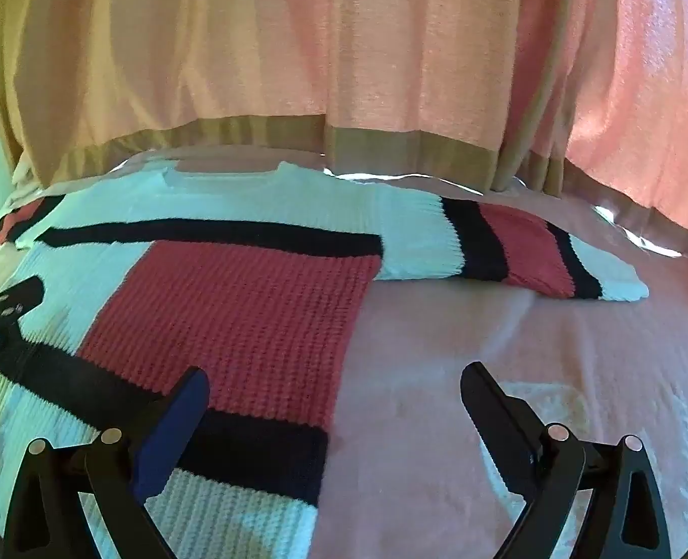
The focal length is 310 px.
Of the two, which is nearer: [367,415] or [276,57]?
[367,415]

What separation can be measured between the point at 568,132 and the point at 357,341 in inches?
18.46

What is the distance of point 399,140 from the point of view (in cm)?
40.8

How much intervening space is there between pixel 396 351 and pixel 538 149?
410 millimetres

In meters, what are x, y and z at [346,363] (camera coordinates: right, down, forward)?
(0.002, 0.068, 0.246)

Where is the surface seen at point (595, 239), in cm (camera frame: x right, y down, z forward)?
(41.8, -6.5, 38.9)

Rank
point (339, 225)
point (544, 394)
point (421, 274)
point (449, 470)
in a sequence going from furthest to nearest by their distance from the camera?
point (339, 225) → point (421, 274) → point (544, 394) → point (449, 470)

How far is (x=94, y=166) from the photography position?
0.433 meters

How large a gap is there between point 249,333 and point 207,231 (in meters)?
0.151

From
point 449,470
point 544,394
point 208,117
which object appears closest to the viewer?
point 449,470

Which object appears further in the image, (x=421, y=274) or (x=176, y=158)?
(x=176, y=158)

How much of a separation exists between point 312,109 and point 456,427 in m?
0.457

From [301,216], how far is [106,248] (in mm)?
243

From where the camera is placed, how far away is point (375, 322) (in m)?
0.275

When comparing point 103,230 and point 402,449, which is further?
point 103,230

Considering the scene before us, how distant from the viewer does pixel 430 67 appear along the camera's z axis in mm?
326

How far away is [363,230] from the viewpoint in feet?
1.134

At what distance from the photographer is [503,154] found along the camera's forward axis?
1.320 feet

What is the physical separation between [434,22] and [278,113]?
0.274 m

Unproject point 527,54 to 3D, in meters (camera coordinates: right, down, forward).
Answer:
(0.250, -0.301, 0.280)

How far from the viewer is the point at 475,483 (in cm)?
17.9

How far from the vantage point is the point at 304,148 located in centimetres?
48.5

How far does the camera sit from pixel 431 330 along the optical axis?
273 millimetres
